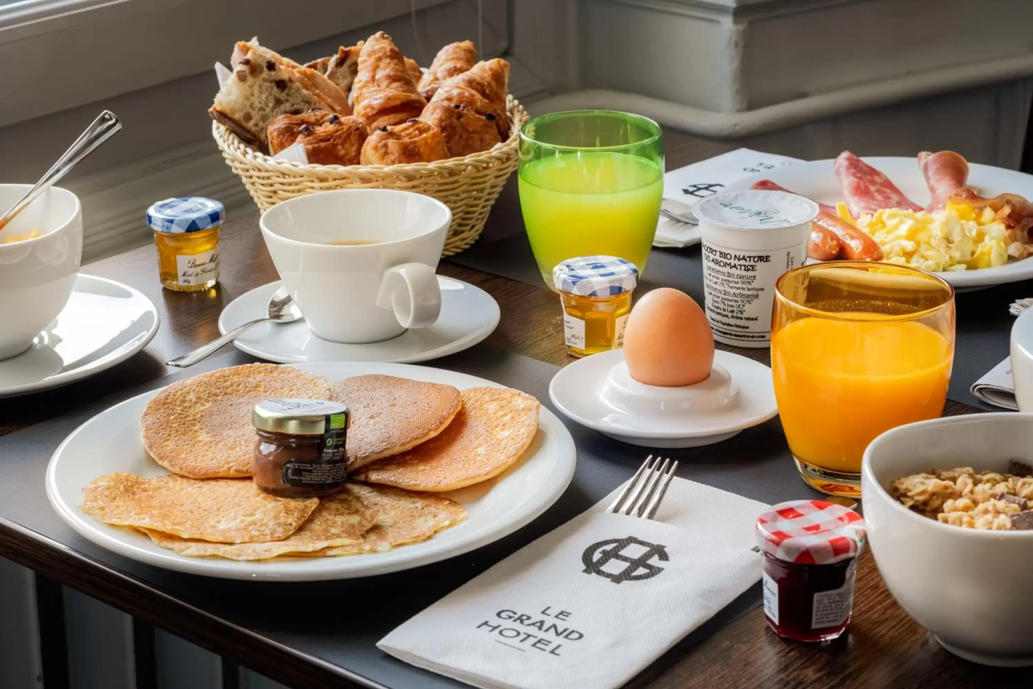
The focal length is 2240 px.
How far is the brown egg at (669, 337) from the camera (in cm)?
113.9
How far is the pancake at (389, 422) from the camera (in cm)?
110.2
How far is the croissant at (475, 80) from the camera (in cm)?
145.1
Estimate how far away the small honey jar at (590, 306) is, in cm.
123.2
